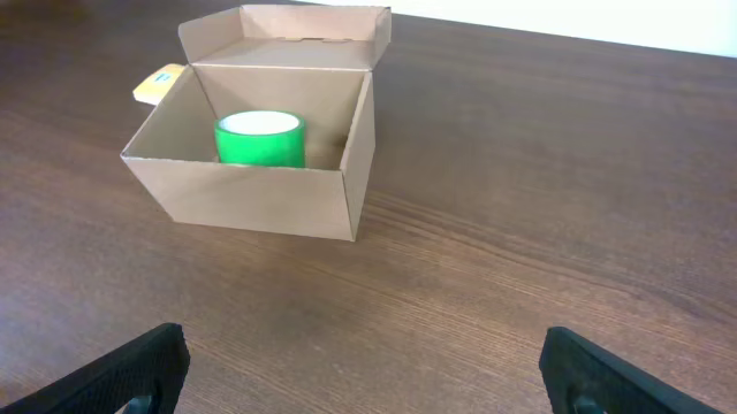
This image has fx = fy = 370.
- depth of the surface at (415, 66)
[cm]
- 53.6 centimeters
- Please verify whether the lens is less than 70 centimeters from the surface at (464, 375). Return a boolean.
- true
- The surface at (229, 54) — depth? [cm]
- 41.1 centimeters
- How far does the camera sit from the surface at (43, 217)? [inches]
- 15.9 inches
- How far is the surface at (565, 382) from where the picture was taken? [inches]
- 3.3 inches
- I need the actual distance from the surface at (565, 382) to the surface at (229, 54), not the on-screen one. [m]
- 0.433 meters
